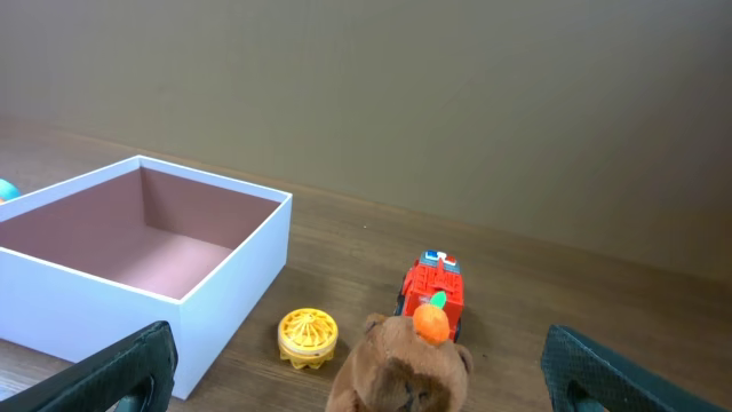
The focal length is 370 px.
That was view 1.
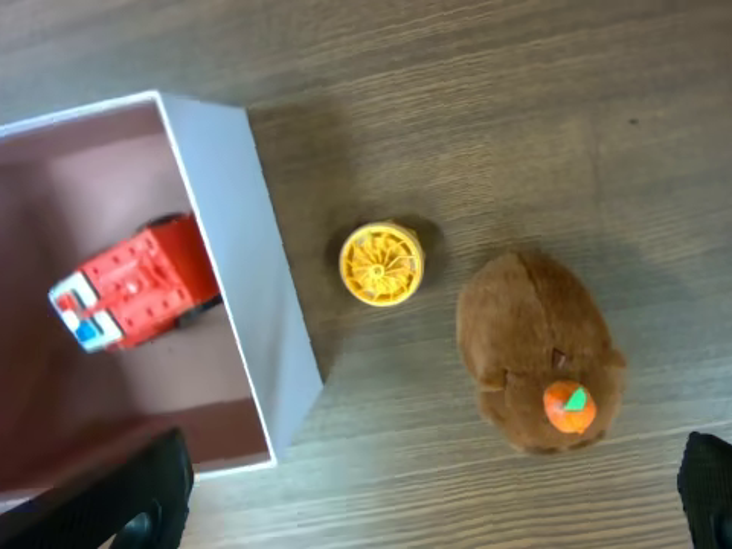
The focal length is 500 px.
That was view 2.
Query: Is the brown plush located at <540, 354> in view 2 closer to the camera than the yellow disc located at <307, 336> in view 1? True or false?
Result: True.
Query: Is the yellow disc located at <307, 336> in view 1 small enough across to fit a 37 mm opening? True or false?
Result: False.
